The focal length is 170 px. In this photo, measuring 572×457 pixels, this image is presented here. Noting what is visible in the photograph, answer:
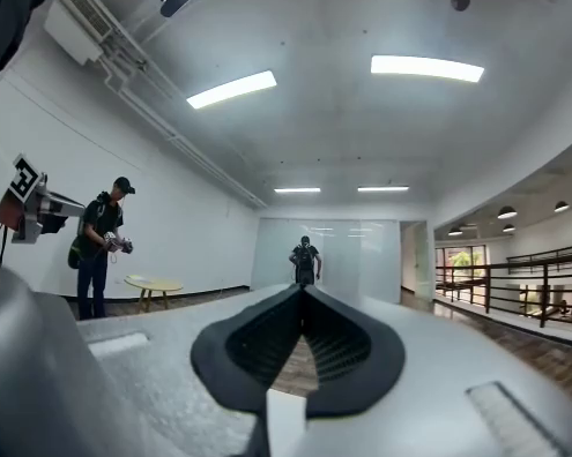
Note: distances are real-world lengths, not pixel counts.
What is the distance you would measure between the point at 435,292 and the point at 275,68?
5.61 m

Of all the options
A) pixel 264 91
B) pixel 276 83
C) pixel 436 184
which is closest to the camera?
pixel 276 83

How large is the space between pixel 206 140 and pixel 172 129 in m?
1.19

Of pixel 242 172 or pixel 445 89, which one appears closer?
pixel 445 89

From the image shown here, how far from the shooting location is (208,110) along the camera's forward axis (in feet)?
8.58

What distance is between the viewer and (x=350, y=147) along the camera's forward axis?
3.24m

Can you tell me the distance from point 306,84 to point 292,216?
3399mm

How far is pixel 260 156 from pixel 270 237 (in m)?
2.25

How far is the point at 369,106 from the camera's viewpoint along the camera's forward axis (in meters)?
2.18

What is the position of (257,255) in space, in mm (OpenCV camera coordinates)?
(-833, 788, 5072)

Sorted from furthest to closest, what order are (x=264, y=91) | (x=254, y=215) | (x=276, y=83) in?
(x=254, y=215) → (x=264, y=91) → (x=276, y=83)

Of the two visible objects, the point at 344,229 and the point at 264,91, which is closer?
the point at 264,91

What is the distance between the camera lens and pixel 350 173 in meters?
4.12

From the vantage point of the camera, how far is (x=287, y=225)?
496.1 cm

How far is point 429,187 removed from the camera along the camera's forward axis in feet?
12.37

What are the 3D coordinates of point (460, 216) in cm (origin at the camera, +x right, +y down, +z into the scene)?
(346.3, -13.4, 254.8)

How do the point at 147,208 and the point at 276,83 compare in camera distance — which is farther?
the point at 147,208

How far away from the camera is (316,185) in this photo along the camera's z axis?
4.95 m

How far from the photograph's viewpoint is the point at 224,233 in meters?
4.06

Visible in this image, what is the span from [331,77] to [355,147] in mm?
1679

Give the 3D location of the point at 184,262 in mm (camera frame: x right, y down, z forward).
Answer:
(-1903, 668, 3099)

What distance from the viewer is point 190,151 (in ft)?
8.40

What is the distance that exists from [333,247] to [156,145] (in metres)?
4.36
